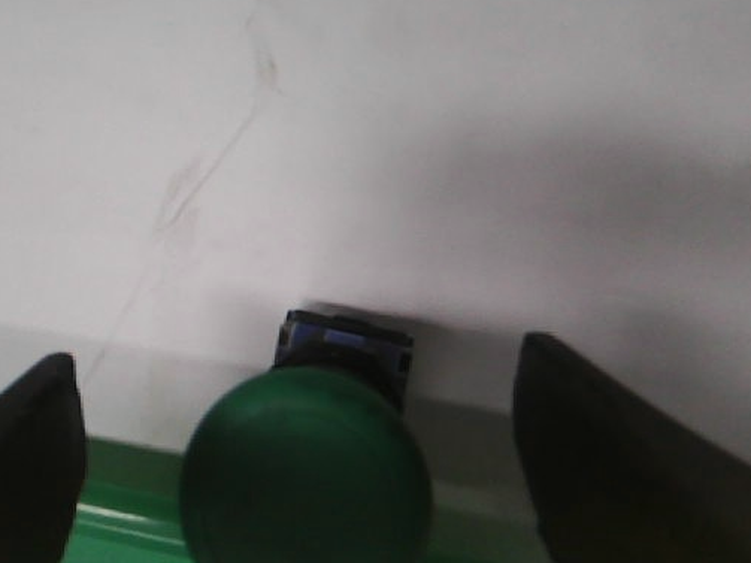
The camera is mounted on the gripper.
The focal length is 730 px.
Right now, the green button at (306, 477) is 1cm from the gripper tips.
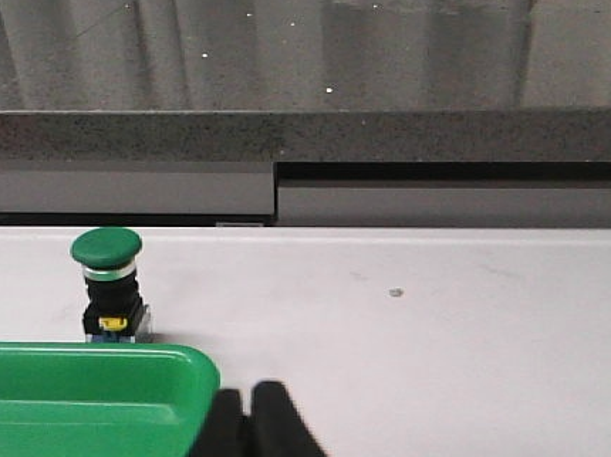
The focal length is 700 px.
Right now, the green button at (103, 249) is 27cm from the gripper tips.
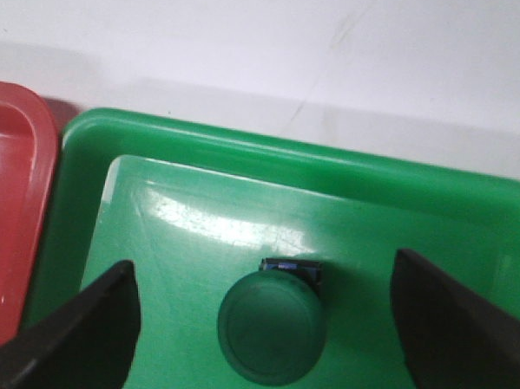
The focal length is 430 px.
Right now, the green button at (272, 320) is 4cm from the gripper tips.
